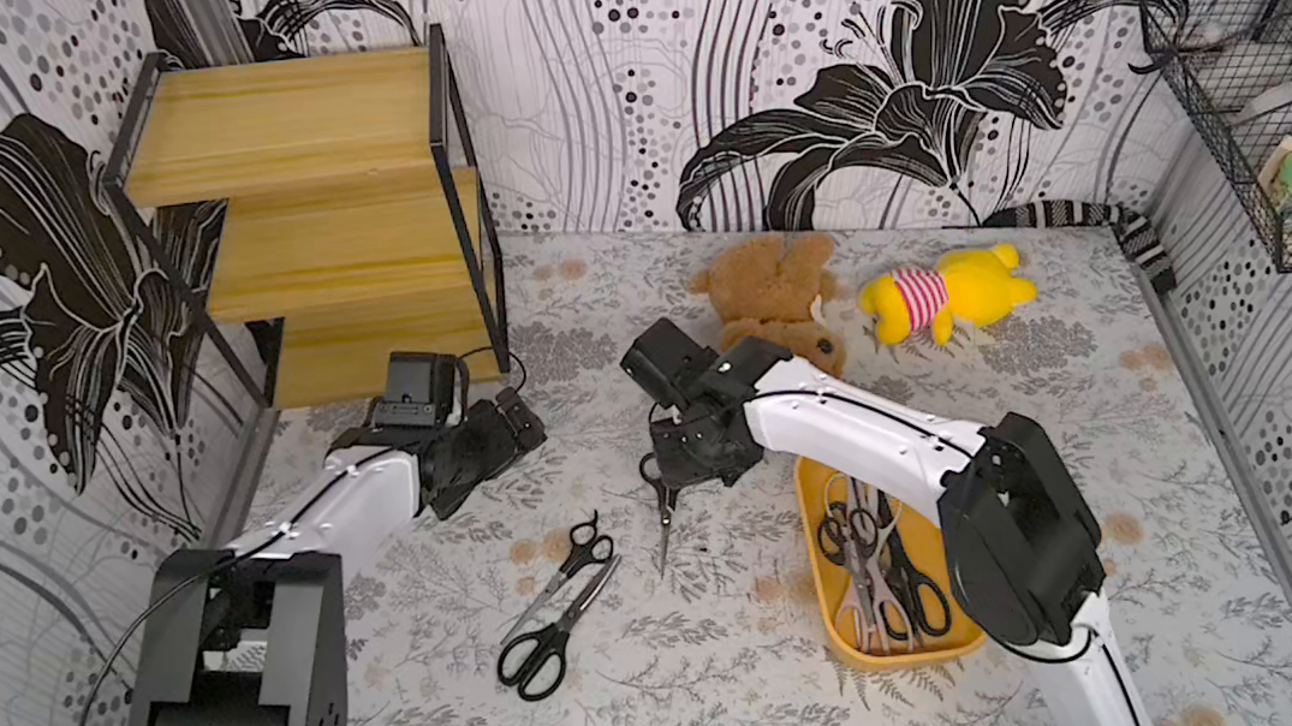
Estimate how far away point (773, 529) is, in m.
0.957
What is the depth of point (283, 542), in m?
0.507
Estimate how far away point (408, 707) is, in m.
0.842
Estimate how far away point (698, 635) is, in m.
0.883
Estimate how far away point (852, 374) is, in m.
1.097
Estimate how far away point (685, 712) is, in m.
0.836
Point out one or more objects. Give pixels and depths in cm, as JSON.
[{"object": "yellow plush toy", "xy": [936, 308], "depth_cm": 108.4}, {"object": "wooden shelf black frame", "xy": [356, 259], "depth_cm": 103.1}]
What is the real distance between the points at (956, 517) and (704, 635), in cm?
42.9
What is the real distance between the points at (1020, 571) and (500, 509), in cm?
60.0
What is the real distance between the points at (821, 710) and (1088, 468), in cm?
42.0
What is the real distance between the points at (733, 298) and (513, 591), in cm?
41.9
